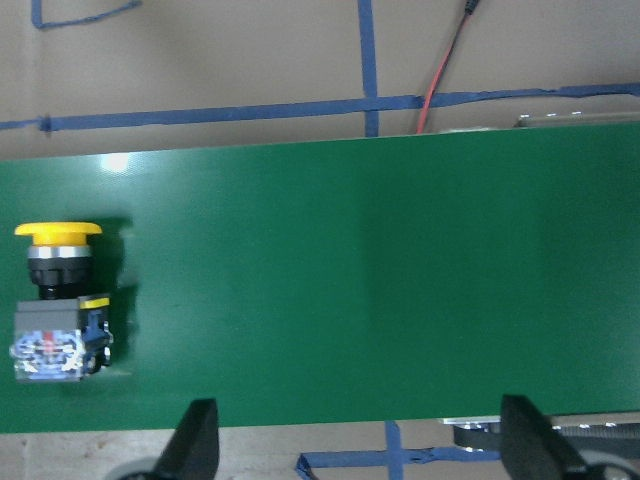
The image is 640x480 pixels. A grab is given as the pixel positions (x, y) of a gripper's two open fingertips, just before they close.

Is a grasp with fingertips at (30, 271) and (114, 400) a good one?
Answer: No

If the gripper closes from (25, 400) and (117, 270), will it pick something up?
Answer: Yes

